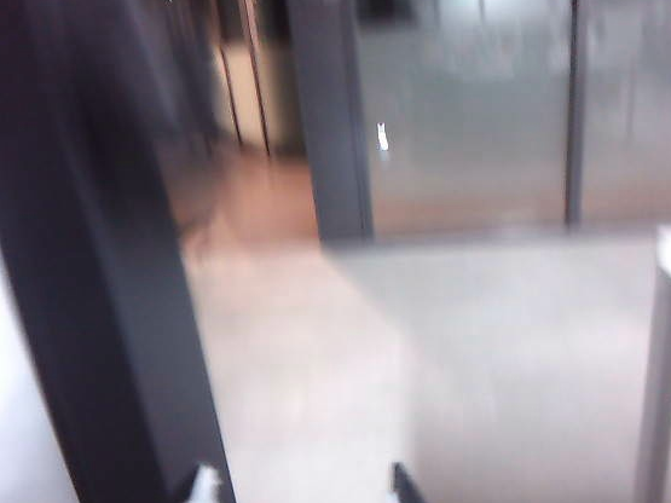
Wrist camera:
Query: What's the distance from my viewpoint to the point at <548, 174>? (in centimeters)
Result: Estimated at 258.7 cm.
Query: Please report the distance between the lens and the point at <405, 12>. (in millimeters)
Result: The camera is 2351 mm from the point at <405, 12>.
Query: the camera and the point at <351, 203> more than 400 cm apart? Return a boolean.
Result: False
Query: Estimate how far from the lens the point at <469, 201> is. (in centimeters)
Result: The camera is 266.6 cm from the point at <469, 201>.
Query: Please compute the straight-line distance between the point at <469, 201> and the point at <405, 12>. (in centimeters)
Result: ~90.7 cm
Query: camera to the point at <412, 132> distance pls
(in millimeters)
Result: 2551 mm, roughly.
